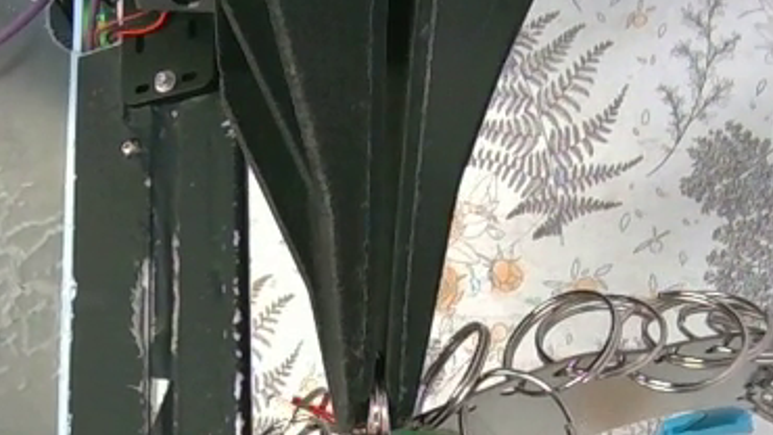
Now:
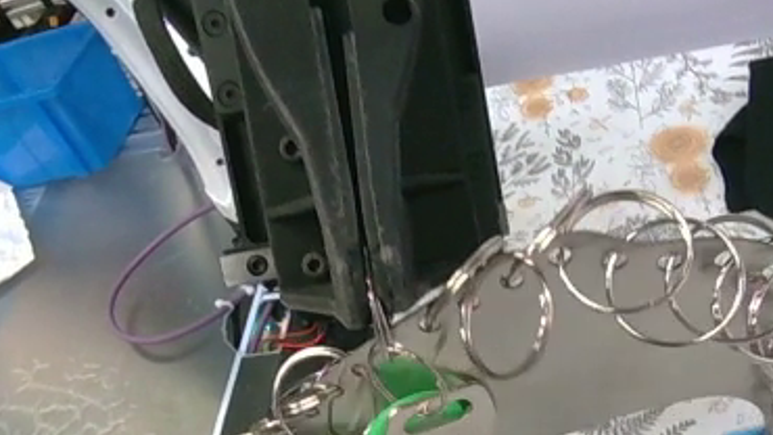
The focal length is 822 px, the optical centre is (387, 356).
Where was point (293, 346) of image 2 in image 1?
[134, 33]
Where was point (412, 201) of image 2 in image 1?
moved
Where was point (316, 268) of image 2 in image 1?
moved
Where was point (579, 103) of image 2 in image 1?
out of view
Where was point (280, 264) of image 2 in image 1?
moved
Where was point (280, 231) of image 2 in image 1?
moved
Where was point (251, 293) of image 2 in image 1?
out of view
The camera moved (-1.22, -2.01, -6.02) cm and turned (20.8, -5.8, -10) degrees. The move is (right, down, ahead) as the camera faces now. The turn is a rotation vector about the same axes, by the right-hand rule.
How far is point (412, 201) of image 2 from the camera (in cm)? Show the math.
Same point in image 1: it moved, so can't triangulate
Depth ≈ 20.6 cm
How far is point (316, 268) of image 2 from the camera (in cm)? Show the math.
Same point in image 1: it moved, so can't triangulate
Depth ≈ 21.0 cm
